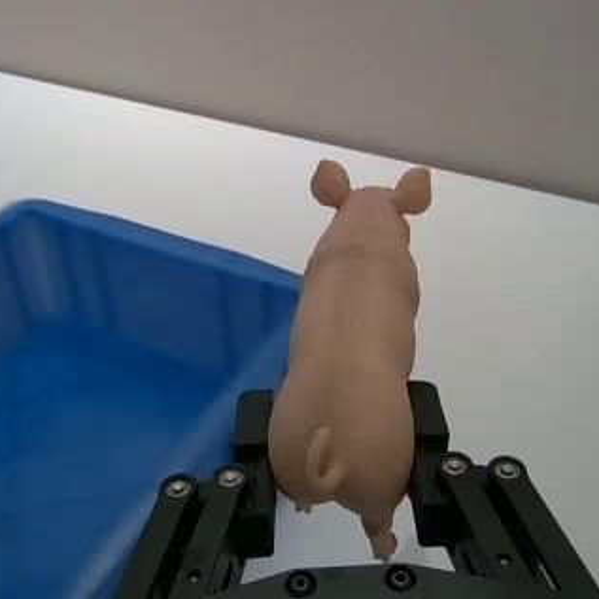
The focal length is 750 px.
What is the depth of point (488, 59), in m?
0.506
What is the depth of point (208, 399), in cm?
35.9
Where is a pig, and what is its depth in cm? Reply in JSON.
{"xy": [342, 443], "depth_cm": 14.2}
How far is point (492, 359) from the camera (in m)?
0.388
